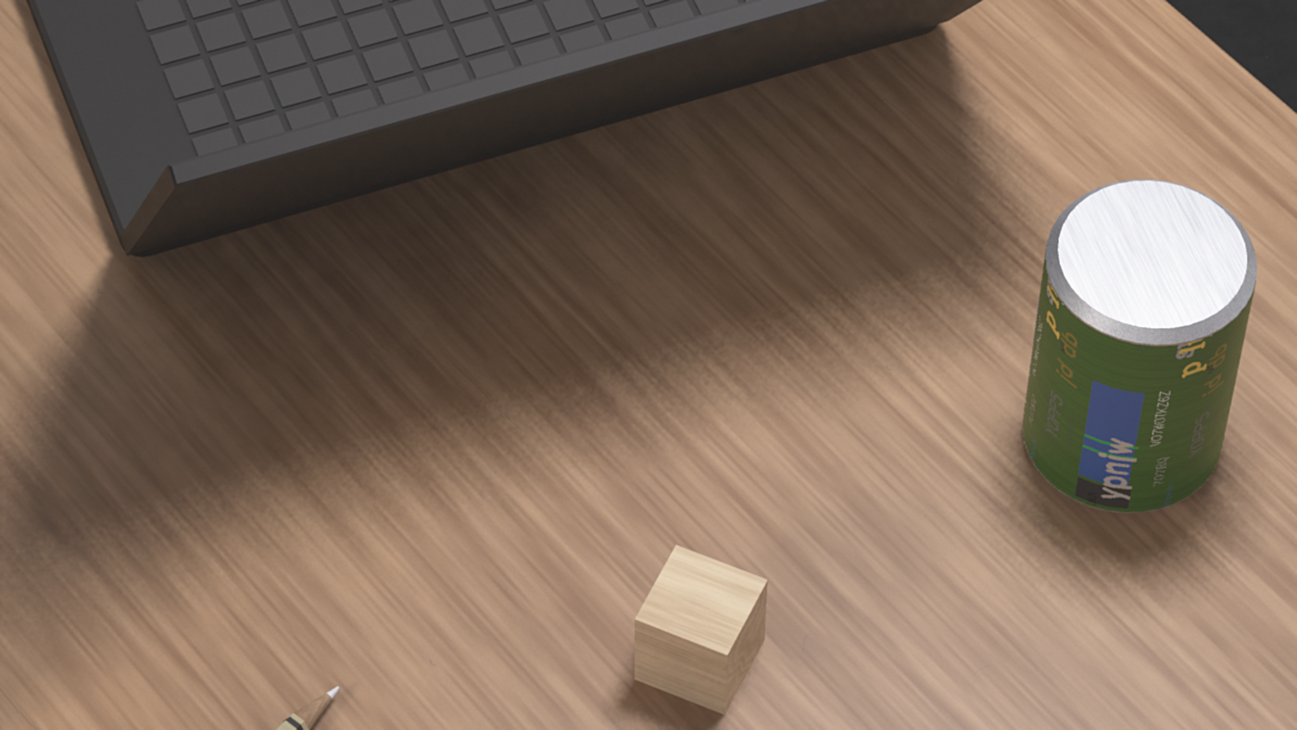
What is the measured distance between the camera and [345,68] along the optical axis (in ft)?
5.191

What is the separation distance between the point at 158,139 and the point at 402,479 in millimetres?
183

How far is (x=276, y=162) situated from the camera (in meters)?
1.348

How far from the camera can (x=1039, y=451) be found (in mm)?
1469

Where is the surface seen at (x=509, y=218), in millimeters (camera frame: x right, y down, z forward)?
(-54, -57, 1554)

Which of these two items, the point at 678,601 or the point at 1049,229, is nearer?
the point at 678,601

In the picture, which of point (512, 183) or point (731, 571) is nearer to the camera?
point (731, 571)

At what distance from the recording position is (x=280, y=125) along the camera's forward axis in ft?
5.132

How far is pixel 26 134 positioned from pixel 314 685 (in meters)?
0.285

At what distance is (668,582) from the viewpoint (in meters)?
1.405

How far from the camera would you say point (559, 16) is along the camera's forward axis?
5.247 feet

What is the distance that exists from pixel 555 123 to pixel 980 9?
0.657 ft

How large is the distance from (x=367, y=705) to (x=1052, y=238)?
11.52 inches

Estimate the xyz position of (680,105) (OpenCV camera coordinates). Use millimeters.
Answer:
(13, -103, 1589)

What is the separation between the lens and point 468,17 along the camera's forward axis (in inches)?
62.94

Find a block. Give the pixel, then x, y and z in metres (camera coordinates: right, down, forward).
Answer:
[699, 629], at (0.018, 0.092, 1.394)

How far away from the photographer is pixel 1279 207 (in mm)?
1559

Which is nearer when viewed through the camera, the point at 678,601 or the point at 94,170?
the point at 678,601
